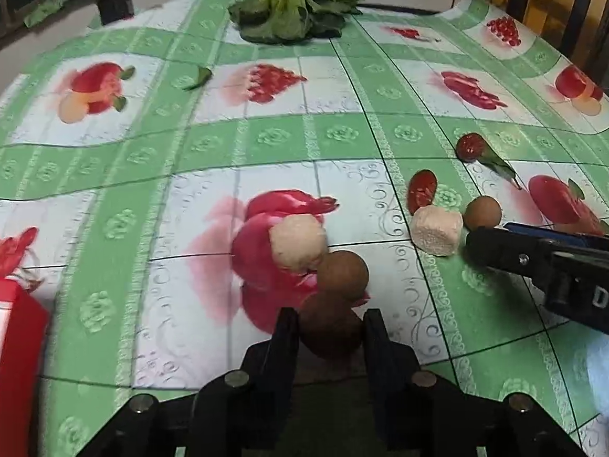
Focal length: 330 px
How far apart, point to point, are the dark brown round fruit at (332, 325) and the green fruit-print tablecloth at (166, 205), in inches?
I get 5.0 in.
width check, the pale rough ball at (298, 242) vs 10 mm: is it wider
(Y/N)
Y
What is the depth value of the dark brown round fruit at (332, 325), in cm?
11.1 cm or so.
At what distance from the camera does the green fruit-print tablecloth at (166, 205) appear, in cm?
Close to 17.6 cm.
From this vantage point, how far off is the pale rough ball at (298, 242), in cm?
Estimated at 14.3 cm.
